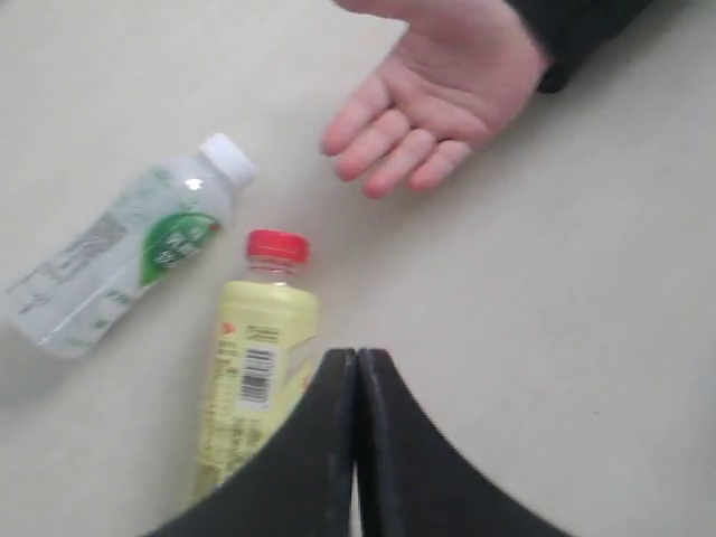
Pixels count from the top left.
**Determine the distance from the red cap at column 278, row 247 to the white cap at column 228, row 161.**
6.7 cm.

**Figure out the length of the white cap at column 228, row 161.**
3.8 cm.

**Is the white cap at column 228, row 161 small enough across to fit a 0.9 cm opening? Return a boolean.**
False

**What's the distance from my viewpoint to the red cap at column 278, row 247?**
35.0 cm.

